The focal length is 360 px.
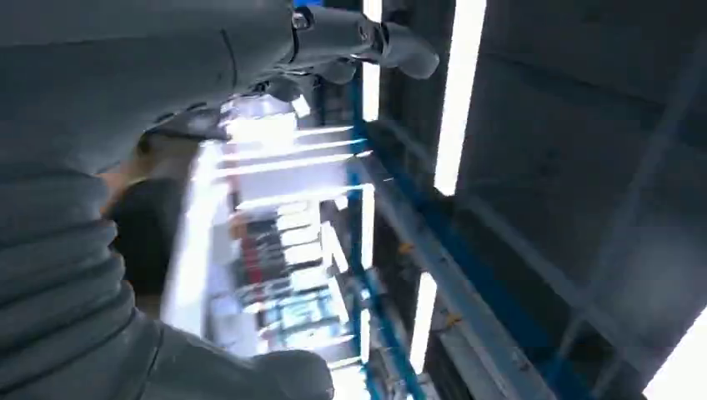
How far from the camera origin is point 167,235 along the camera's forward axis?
69.9cm
